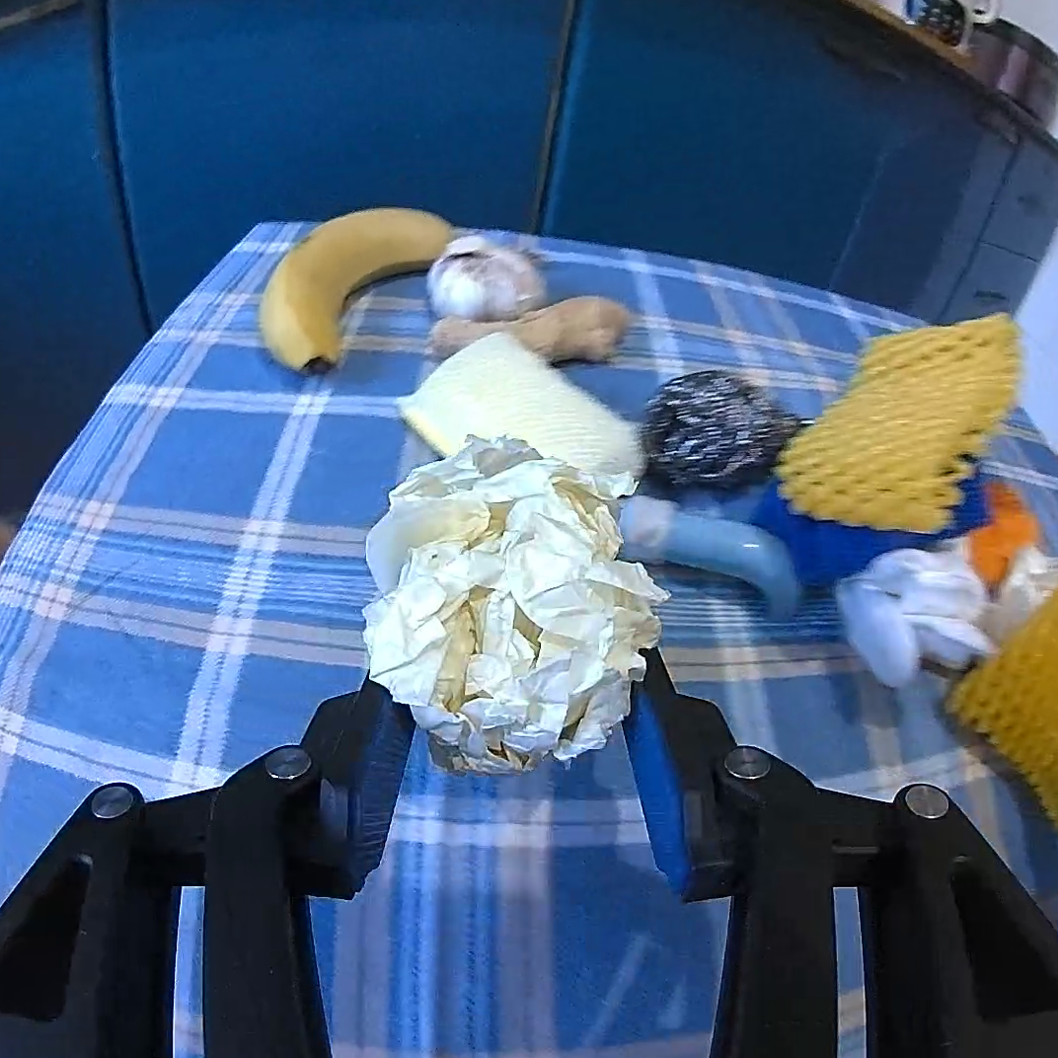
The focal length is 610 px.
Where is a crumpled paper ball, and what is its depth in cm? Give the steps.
Pixel: (510, 604)
Edge pixels: (372, 601), (655, 613)
Size in the image = sqrt((655 - 372)^2 + (613 - 601)^2) = 283 px
Physical size ≈ 4.7 cm
Depth = focal length * physical size / size in the image = 610 * 4.7 / 283 = 10.1 cm
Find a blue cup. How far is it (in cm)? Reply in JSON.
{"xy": [795, 539], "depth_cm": 17.7}
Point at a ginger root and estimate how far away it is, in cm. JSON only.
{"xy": [566, 329], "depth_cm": 25.8}
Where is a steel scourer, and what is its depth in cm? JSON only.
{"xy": [717, 427], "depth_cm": 20.0}
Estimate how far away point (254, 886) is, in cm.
5.2
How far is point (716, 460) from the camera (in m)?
0.203
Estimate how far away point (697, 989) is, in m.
0.106
